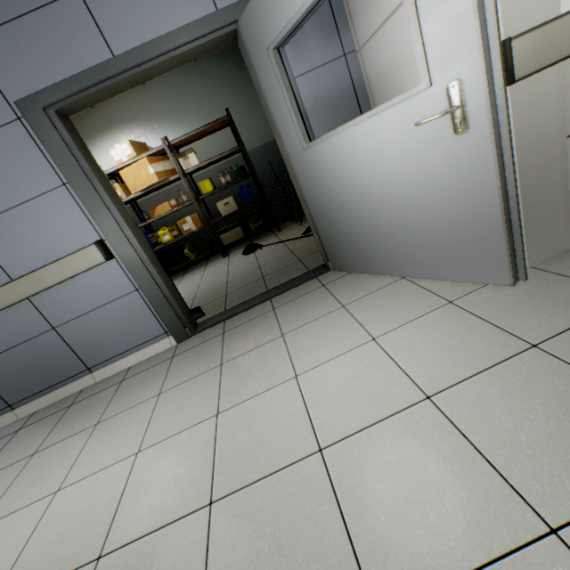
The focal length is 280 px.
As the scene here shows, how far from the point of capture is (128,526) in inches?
48.6

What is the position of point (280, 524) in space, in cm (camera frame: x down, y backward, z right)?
(84, -100, -2)

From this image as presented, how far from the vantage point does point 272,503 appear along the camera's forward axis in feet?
3.52

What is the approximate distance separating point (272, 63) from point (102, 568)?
2824 mm

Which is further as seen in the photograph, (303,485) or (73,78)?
(73,78)

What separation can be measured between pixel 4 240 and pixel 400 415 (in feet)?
10.1

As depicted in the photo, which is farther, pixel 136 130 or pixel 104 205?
pixel 136 130

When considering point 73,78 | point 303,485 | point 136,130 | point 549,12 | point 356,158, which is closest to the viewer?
point 303,485

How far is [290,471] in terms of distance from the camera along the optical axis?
115 cm

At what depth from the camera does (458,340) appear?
54.9 inches

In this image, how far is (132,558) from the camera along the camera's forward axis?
1.10 metres

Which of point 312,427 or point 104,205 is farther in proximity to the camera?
point 104,205

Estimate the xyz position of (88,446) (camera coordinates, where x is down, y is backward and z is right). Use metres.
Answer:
(1.07, -1.88, -1.29)

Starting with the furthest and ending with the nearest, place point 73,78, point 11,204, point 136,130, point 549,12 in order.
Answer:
1. point 136,130
2. point 11,204
3. point 73,78
4. point 549,12

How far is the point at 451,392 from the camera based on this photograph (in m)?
1.17

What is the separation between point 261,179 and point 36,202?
14.1ft

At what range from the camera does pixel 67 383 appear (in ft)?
9.00

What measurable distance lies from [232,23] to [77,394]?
11.1 ft

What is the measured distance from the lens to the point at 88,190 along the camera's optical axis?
2246 mm

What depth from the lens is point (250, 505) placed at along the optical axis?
110 centimetres

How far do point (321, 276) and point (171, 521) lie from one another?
2.10m

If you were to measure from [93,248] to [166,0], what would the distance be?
6.18 feet

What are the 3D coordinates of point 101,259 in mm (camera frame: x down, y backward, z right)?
(-214, -2400, -1542)
